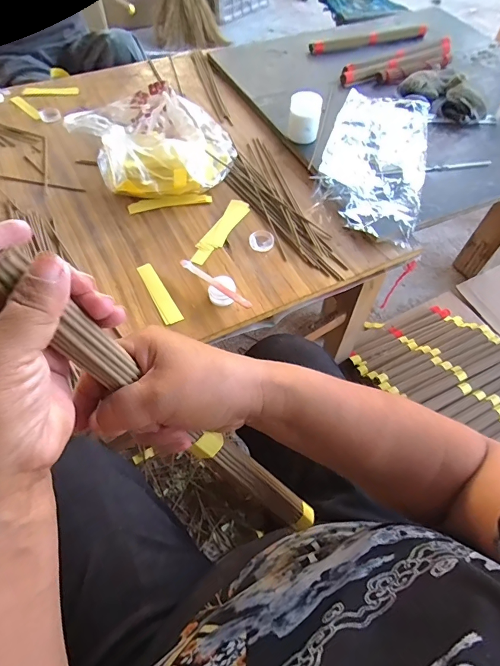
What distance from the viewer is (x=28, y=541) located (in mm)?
180

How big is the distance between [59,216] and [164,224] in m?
0.168

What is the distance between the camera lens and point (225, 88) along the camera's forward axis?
2.726 feet

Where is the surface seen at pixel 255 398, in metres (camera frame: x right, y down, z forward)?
(0.003, 0.039, 0.229)

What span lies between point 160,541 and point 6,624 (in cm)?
26.4

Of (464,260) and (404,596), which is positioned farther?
(464,260)

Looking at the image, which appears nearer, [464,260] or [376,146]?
[376,146]

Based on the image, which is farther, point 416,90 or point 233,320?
point 416,90

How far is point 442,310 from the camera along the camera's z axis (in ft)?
3.396

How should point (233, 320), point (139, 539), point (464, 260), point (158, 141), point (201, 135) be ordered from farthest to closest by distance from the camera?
point (464, 260), point (201, 135), point (158, 141), point (233, 320), point (139, 539)

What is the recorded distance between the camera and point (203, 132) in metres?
0.675

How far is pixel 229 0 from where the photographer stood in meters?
2.071

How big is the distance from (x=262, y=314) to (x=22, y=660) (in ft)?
1.345

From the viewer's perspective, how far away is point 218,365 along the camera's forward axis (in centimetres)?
22.4

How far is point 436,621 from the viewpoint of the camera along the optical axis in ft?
0.570

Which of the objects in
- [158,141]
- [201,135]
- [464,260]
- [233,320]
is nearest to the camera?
[233,320]

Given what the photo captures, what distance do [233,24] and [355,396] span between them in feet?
8.708

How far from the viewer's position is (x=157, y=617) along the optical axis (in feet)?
1.191

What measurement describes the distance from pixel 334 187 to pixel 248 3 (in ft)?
7.297

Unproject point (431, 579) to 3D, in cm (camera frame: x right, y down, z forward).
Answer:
(9.4, 12.8, 19.7)

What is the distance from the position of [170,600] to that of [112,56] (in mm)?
1127

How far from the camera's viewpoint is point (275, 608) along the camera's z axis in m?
0.222

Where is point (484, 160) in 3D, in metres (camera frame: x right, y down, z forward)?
(0.431, -0.316, 0.698)
